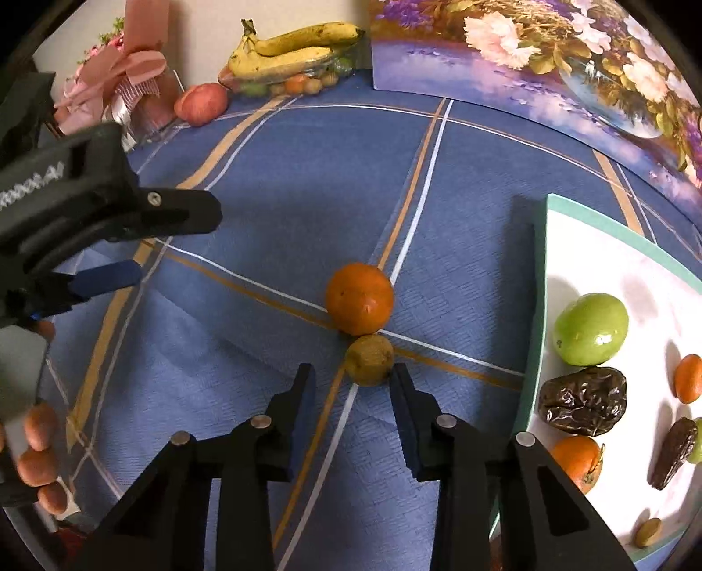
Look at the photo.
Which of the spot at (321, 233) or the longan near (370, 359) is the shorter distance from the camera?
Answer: The longan near (370, 359)
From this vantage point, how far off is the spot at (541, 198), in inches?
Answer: 6.2in
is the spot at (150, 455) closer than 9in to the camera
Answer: Yes
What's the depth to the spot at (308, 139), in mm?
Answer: 224mm
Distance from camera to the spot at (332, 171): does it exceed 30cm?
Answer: No
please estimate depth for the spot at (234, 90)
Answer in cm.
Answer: 28.9cm
